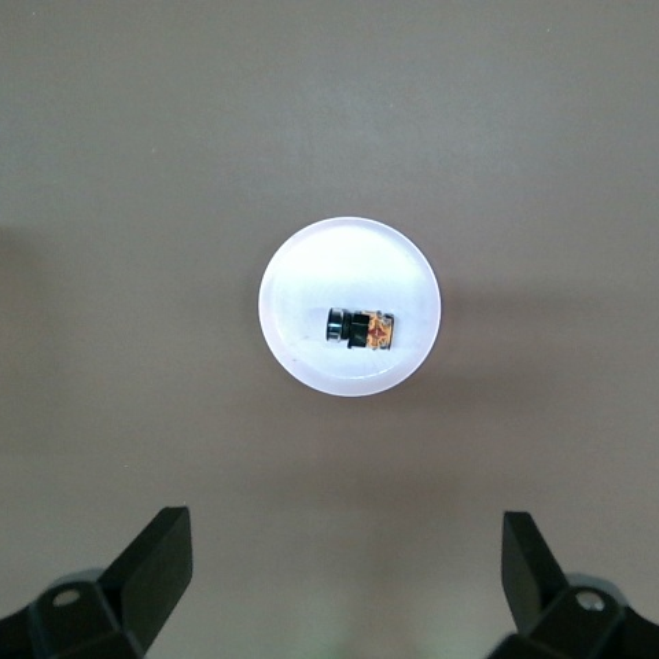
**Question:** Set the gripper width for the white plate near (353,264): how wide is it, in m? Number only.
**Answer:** 0.184

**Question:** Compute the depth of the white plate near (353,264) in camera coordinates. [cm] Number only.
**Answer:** 53.6

